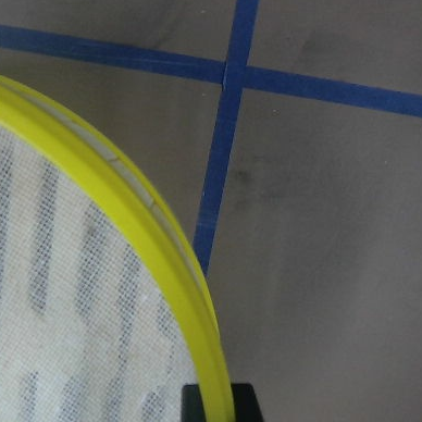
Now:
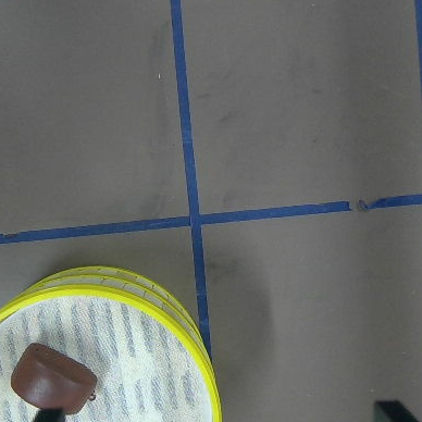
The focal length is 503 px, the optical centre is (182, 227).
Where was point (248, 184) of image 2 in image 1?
[366, 26]
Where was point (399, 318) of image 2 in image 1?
out of view
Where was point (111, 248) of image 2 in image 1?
[48, 88]
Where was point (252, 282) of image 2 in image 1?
[309, 227]
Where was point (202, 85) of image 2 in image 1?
out of view
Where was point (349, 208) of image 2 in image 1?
out of view
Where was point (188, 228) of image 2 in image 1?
[216, 89]
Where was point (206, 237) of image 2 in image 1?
[246, 116]
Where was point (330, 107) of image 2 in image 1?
out of view
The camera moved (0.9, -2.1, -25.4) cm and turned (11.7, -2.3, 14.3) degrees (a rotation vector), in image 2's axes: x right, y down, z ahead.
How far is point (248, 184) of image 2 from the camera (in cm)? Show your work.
Same point in image 1: (366, 26)
Lens distortion: small
With the camera's turn undone = (366, 26) rotated by (-11.7, 2.3, -14.3) degrees = (336, 96)
Shift in x = 336 − 248 = 88 px
Pixels from centre = 336 − 182 = 154 px
Depth = (focal length × move right − pixels from centre × move ahead) ÷ shift = (503 × 0.9 − 154 × (-25.4)) ÷ 88 = (452.7 − (-3911.6)) ÷ 88 = 4364.3 ÷ 88 = 49.6 cm
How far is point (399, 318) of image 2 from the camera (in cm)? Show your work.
Same point in image 1: out of view, so can't triangulate
Depth ≈ 50.8 cm
